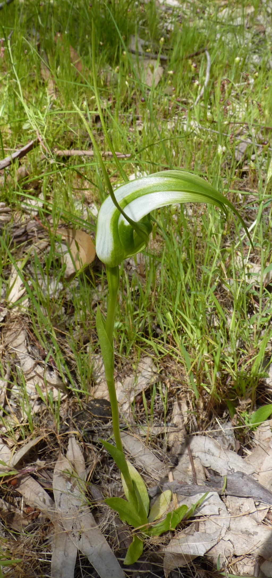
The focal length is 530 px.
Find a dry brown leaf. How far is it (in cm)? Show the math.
Position in the image: (30, 366)
Endpoints: (9, 328), (54, 399)
Size in pixels = √((54 - 9)² + (399 - 328)²) = 84 px
Real size ≈ 5.6 cm
Distance = focal length · real size / size in pixels = 530 · 5.6 / 84 = 35.3 cm
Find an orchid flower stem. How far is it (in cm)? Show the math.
Position in the image: (110, 378)
Endpoints: (107, 266), (136, 507)
Size in pixels = √((136 - 107)² + (507 - 266)²) = 243 px
Real size ≈ 10.8 cm
Distance = focal length · real size / size in pixels = 530 · 10.8 / 243 = 23.6 cm
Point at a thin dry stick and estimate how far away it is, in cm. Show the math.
Position in the image: (87, 154)
Endpoints: (54, 151), (130, 155)
Size in pixels = √((130 - 54)² + (155 - 151)²) = 76 px
Real size ≈ 6.5 cm
Distance = focal length · real size / size in pixels = 530 · 6.5 / 76 = 45.3 cm
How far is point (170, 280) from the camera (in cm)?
35.5
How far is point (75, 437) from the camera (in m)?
0.33
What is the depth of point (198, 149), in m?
0.45
